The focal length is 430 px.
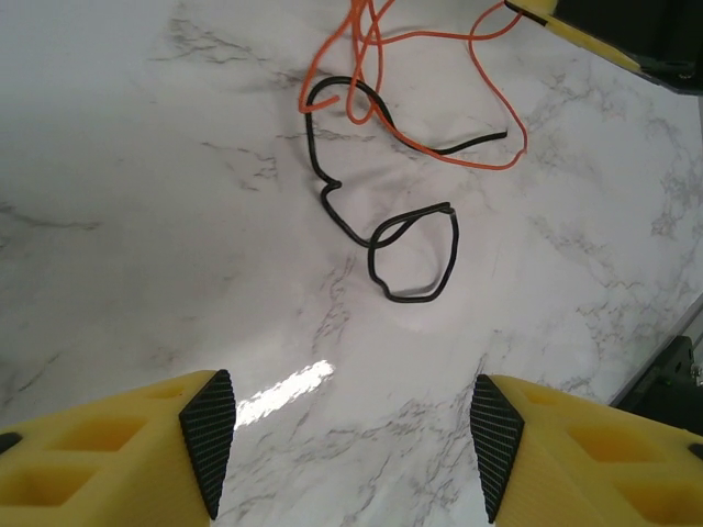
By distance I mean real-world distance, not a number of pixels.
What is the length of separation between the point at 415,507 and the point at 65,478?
17.4 cm

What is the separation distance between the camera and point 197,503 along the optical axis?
0.249 feet

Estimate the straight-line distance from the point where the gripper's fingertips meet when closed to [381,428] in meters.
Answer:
0.10

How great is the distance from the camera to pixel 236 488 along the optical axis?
0.14 metres

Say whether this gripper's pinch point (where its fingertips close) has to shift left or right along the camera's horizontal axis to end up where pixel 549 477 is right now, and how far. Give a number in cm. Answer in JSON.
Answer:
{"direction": "right", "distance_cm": 2.7}

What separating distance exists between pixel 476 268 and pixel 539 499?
0.557ft

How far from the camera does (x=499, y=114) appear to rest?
0.24m

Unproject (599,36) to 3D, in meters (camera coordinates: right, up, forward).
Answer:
(0.082, 0.074, 0.139)

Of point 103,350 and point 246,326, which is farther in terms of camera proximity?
point 246,326

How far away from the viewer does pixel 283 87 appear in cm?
15.8

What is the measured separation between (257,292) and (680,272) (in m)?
0.45

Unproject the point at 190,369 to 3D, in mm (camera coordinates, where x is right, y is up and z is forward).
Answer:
(-51, -34, 137)

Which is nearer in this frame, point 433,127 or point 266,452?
point 266,452

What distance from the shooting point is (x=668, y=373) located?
36.9cm

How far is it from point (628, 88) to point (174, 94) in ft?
1.22

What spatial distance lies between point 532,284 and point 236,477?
0.20 meters

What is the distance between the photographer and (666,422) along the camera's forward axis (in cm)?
32.5

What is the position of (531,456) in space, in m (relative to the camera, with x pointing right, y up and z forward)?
(0.028, -0.030, 0.066)

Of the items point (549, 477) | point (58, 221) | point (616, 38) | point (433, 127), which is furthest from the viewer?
point (433, 127)

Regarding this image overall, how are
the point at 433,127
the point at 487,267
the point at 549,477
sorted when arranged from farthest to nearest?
the point at 487,267, the point at 433,127, the point at 549,477

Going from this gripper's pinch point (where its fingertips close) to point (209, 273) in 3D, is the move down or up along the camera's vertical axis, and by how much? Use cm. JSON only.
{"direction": "up", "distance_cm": 2.6}

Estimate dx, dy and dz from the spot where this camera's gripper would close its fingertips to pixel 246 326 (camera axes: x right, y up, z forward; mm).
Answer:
(-37, 8, 53)

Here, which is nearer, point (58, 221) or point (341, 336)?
point (58, 221)

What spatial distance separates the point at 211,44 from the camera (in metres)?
0.14

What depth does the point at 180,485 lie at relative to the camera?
0.07 meters

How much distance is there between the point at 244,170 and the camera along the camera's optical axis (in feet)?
0.49

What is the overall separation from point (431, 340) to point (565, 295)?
0.13 metres
